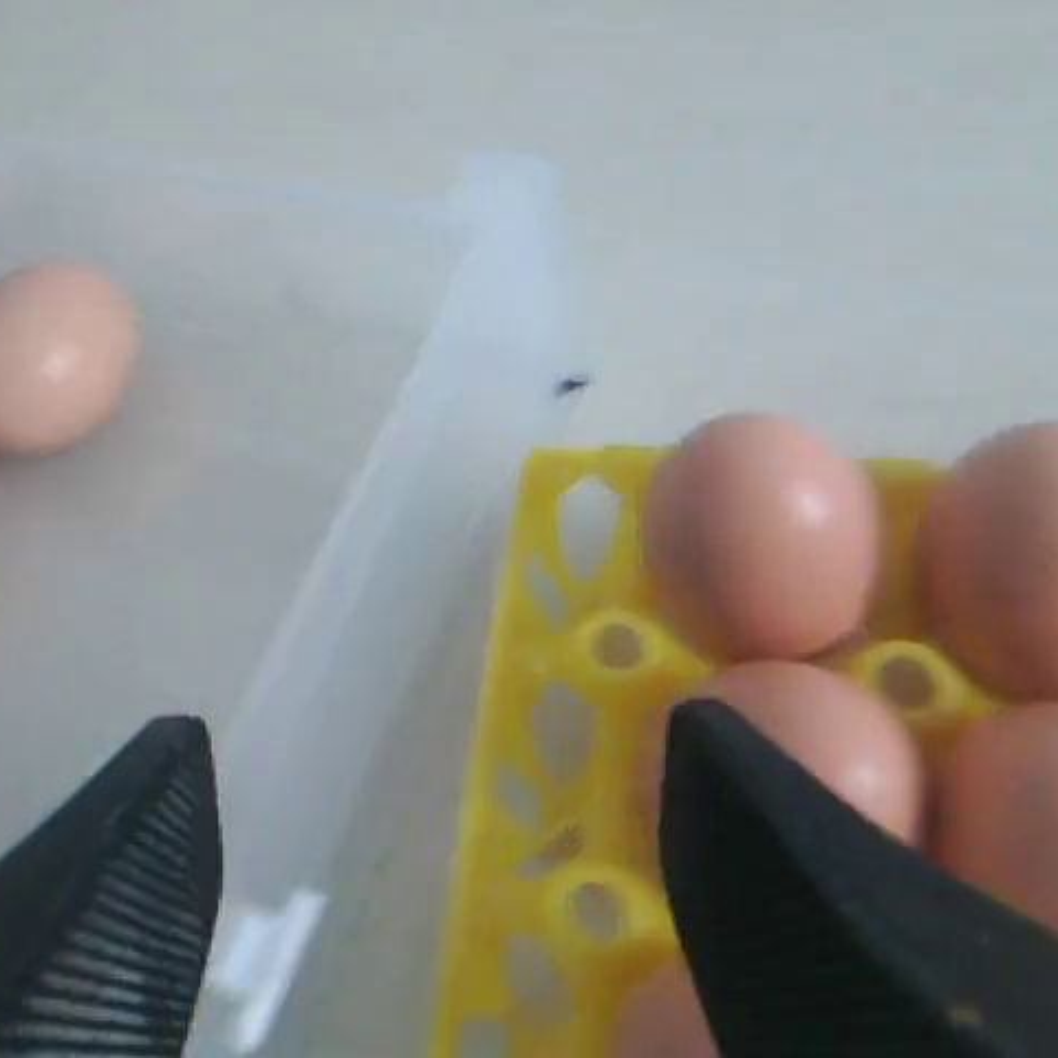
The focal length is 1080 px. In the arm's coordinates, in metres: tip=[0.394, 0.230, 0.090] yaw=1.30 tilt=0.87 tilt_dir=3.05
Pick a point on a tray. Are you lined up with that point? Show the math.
Tray: at (527, 726)
Where the gripper would land, going straight down: (515, 894)
Offset right in the image ≈ 0.002 m
Offset up in the image ≈ 0.030 m
Image right, in the arm's axes = (cos(yaw), sin(yaw)) = (cos(1.30), sin(1.30)) = (0.267, 0.964)
Image up, in the arm's axes = (-sin(yaw), cos(yaw)) = (-0.964, 0.267)
Move = offset right · image right + offset up · image up = 0.002 · (0.267, 0.964) + 0.030 · (-0.964, 0.267) = (-0.028, 0.010) m
Target = tip + move = (0.394, 0.230) + (-0.028, 0.010) = (0.366, 0.240) m
Length of the move = √((-0.028)² + 0.010²) = 0.030 m
Lined up (within 0.02 m)? 0.030 ≥ 0.02, so no
